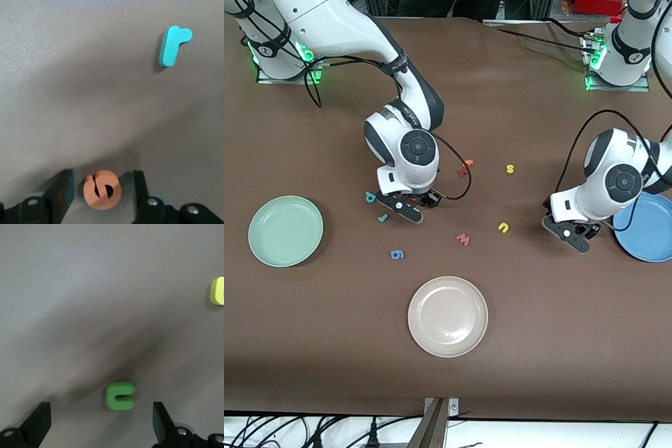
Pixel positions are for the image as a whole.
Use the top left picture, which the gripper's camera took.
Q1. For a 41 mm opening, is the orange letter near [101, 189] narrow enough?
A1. yes

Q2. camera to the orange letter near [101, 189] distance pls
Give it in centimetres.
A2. I'd say 15.1 cm.

